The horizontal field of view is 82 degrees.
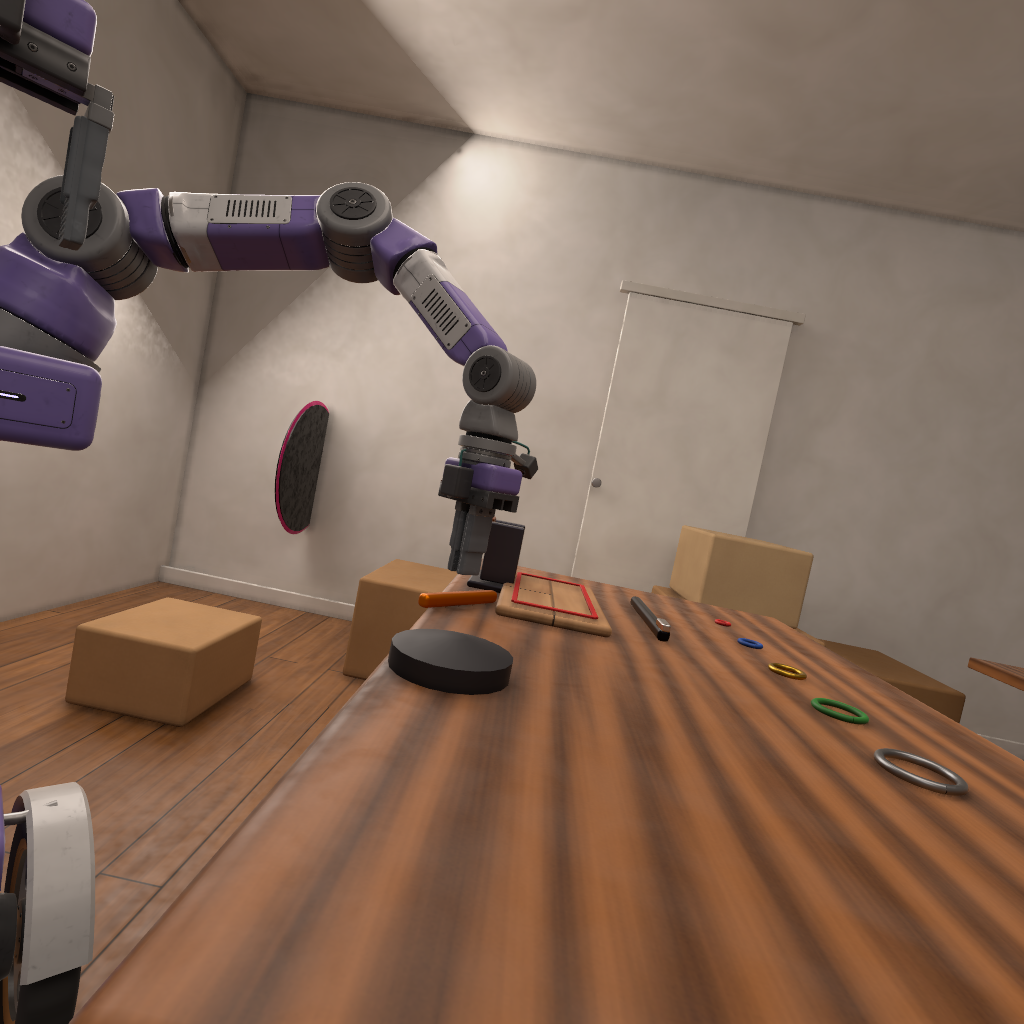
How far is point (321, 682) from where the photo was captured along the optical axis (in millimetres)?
2342

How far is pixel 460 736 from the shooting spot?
366mm

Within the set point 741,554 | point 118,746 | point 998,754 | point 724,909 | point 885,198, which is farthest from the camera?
point 885,198

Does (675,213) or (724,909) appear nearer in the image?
(724,909)

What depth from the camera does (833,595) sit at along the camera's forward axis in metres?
3.19

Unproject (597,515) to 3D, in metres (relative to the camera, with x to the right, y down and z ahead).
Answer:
(0.451, 0.018, 3.114)

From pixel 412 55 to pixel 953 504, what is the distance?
346.9 centimetres

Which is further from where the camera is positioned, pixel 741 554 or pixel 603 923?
pixel 741 554

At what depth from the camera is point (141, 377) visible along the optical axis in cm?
281.9

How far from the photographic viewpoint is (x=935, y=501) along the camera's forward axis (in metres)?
3.14

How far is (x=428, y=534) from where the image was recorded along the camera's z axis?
3268 millimetres

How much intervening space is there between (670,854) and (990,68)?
3000 mm

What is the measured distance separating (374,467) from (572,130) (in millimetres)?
1996

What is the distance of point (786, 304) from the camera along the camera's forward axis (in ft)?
10.25

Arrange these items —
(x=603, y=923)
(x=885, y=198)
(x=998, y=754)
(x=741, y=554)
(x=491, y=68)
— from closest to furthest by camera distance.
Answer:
(x=603, y=923) → (x=998, y=754) → (x=741, y=554) → (x=491, y=68) → (x=885, y=198)

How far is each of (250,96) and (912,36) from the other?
3.08m

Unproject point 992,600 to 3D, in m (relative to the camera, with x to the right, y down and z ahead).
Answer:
(2.568, 0.473, 3.157)

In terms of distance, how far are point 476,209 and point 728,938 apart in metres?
3.45

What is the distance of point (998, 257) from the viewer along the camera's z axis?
3068mm

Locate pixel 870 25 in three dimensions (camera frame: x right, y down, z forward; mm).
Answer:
(1230, -1669, 2026)

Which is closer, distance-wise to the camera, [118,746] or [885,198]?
[118,746]

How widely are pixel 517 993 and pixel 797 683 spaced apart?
565 mm

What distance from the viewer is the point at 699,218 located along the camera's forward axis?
3.12 m
